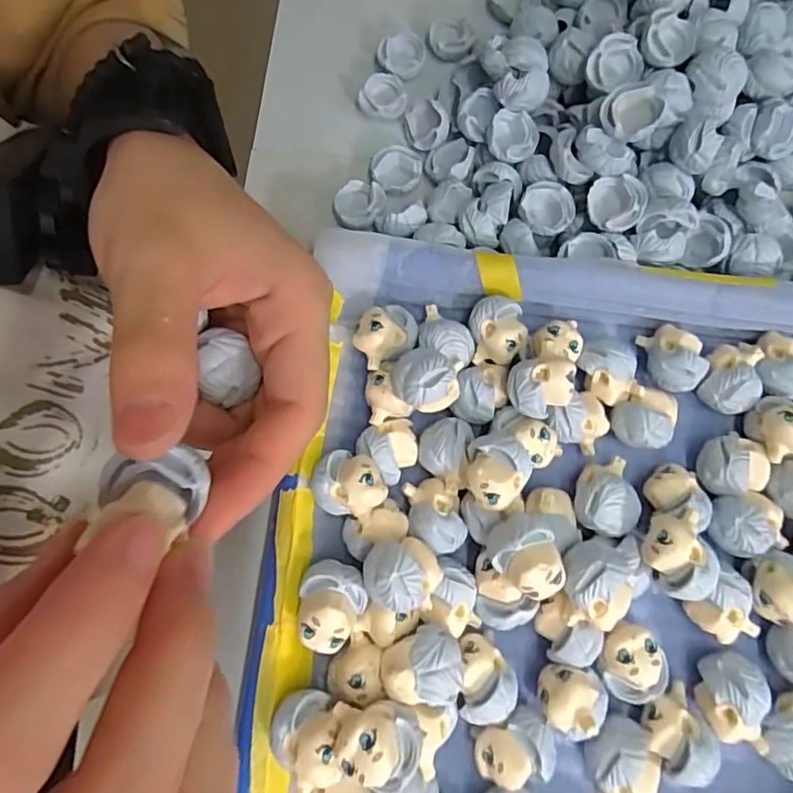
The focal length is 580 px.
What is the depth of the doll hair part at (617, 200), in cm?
24.8
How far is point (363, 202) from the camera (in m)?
0.269
